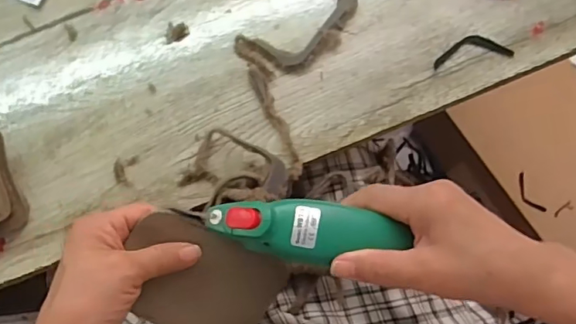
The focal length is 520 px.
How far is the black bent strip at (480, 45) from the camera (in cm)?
47.9
